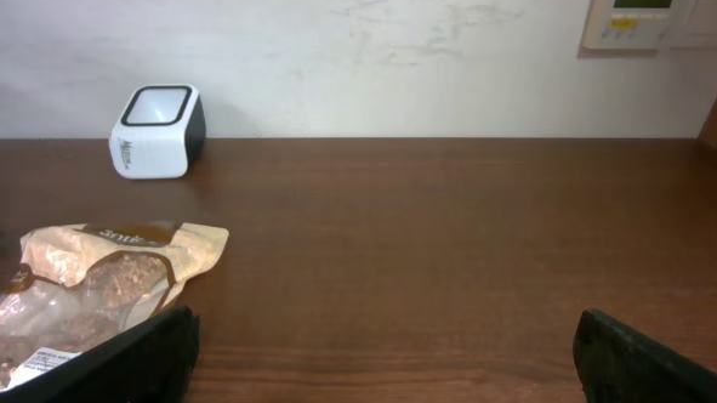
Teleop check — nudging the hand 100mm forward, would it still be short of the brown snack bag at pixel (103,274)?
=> yes
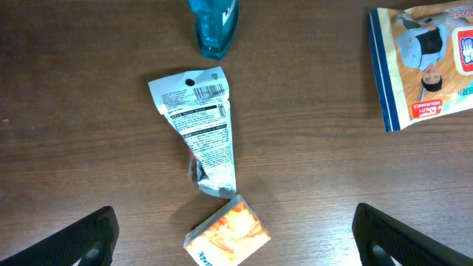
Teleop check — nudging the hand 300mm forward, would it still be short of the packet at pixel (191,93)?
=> no
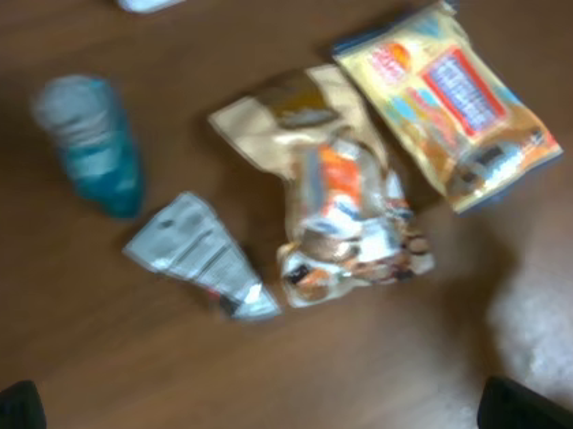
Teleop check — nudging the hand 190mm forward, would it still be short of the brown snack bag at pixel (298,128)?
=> yes
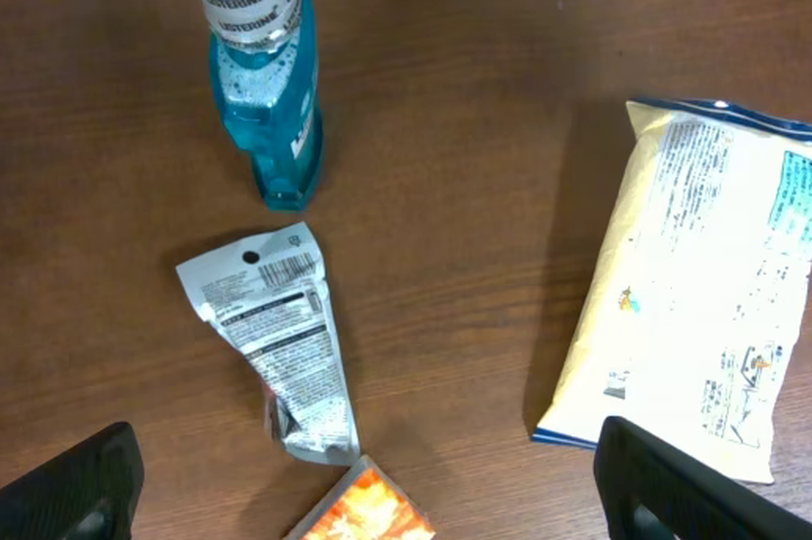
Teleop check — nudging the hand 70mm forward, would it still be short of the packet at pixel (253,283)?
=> yes
